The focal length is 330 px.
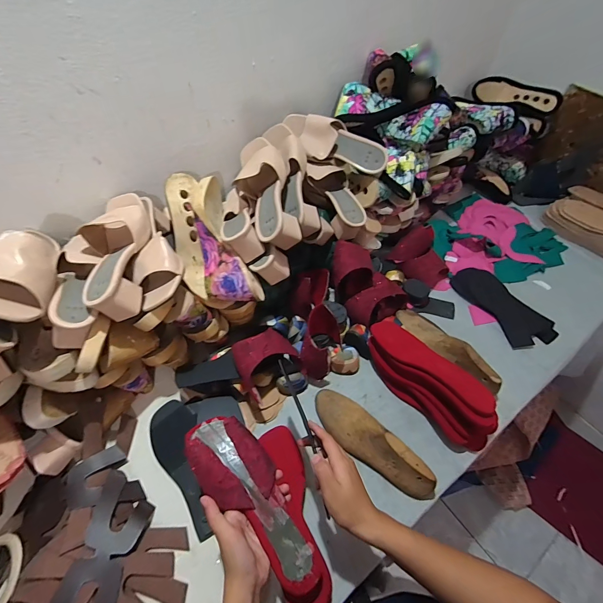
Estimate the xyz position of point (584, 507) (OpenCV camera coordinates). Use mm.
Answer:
(1023, 742, 1201)

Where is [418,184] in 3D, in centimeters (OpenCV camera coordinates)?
(26.1, -26.1, 74.3)

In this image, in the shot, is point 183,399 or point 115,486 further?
point 183,399

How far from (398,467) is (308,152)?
604mm

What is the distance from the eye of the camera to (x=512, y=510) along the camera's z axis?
46.52 inches

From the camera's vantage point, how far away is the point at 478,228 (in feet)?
3.088

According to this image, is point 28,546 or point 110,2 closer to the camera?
point 110,2

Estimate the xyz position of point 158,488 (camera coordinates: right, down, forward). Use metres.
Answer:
(-0.239, 0.312, 0.556)

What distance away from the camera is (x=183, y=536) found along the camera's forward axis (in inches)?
20.46

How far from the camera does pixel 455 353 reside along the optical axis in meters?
0.645

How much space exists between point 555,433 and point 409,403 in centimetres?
107.6

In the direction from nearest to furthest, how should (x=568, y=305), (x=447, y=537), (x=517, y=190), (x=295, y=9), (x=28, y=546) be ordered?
(x=28, y=546) → (x=295, y=9) → (x=568, y=305) → (x=517, y=190) → (x=447, y=537)

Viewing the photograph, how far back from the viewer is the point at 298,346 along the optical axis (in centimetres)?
67.0

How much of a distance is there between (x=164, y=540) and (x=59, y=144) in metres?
0.619

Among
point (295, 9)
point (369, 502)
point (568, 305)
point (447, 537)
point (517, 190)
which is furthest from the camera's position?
point (447, 537)

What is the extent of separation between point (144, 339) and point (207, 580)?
0.377m

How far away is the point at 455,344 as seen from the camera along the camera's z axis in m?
0.646

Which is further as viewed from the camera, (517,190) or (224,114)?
(517,190)

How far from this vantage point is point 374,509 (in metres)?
0.401

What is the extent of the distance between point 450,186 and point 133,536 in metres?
1.003

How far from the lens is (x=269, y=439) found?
22.30 inches

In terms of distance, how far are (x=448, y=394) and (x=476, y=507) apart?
0.947 m

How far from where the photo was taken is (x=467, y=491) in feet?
4.019
